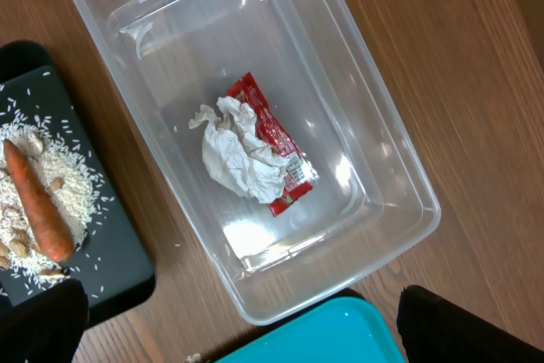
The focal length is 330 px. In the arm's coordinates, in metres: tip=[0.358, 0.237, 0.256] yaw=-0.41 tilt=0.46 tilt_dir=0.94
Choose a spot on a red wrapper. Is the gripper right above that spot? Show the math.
Red wrapper: pixel (301, 176)
Spot straight below the gripper: (217, 210)
Offset right in the picture ≈ 0.078 m
Offset up in the picture ≈ 0.037 m
Picture right, in the arm's axes = (cos(yaw), sin(yaw)) = (cos(-0.41), sin(-0.41)) = (0.917, -0.399)
Picture up, in the arm's axes = (-sin(yaw), cos(yaw)) = (0.399, 0.917)
Move = offset right × picture right + offset up × picture up = 0.078 × (0.917, -0.399) + 0.037 × (0.399, 0.917) = (0.086, 0.003) m
Target = tip + move = (0.358, 0.237) + (0.086, 0.003) = (0.444, 0.240) m
Distance to move = √(0.086² + 0.003²) = 0.086 m
Lined up (within 0.02 m)? 0.086 ≥ 0.02, so no
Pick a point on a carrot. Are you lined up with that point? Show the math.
Carrot: pixel (51, 231)
Spot straight below the gripper: (217, 210)
Offset right in the picture ≈ -0.160 m
Offset up in the picture ≈ -0.018 m
Picture right, in the arm's axes = (cos(yaw), sin(yaw)) = (cos(-0.41), sin(-0.41)) = (0.917, -0.399)
Picture up, in the arm's axes = (-sin(yaw), cos(yaw)) = (0.399, 0.917)
Move = offset right × picture right + offset up × picture up = -0.160 × (0.917, -0.399) + (-0.018) × (0.399, 0.917) = (-0.154, 0.047) m
Target = tip + move = (0.358, 0.237) + (-0.154, 0.047) = (0.204, 0.284) m
Distance to move = √((-0.154)² + 0.047²) = 0.161 m
Lined up (within 0.02 m)? 0.161 ≥ 0.02, so no
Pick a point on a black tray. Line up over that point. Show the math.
Black tray: pixel (15, 67)
Spot straight below the gripper: (217, 210)
Offset right in the picture ≈ -0.201 m
Offset up in the picture ≈ 0.143 m
Picture right, in the arm's axes = (cos(yaw), sin(yaw)) = (cos(-0.41), sin(-0.41)) = (0.917, -0.399)
Picture up, in the arm's axes = (-sin(yaw), cos(yaw)) = (0.399, 0.917)
Move = offset right × picture right + offset up × picture up = -0.201 × (0.917, -0.399) + 0.143 × (0.399, 0.917) = (-0.127, 0.211) m
Target = tip + move = (0.358, 0.237) + (-0.127, 0.211) = (0.231, 0.448) m
Distance to move = √((-0.127)² + 0.211²) = 0.246 m
Lined up already (within 0.02 m)? 0.246 ≥ 0.02, so no
